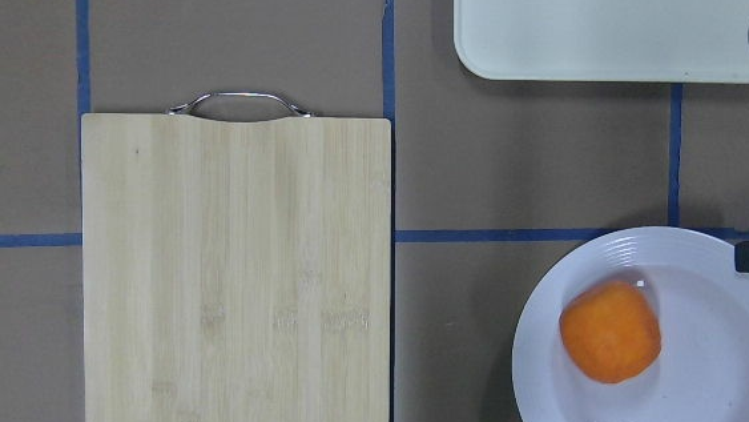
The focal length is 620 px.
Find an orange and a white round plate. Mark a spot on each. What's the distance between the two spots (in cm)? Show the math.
Orange: pixel (609, 325), depth ≈ 48.2 cm
White round plate: pixel (732, 385), depth ≈ 52.8 cm
Difference across the image ≈ 13.2 cm
Depth difference = 52.8 - 48.2 = 4.6 cm
Straight-line distance = √(difference across the image² + depth difference²) = √(13.2² + 4.6²) = 14.0 cm
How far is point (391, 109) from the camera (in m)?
0.50
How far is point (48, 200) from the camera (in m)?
0.49
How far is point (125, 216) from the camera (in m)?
0.48
